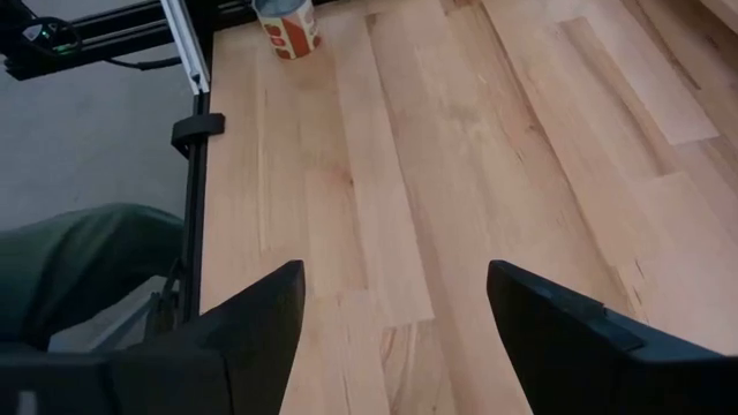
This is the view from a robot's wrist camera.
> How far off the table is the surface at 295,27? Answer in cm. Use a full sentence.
The surface at 295,27 is 3.7 cm above the table.
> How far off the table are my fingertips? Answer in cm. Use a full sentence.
The tool tip's height over the table is 19.5 cm.
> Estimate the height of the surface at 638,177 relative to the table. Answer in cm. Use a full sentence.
Relative to the table, the height of the surface at 638,177 is 0.0 cm.
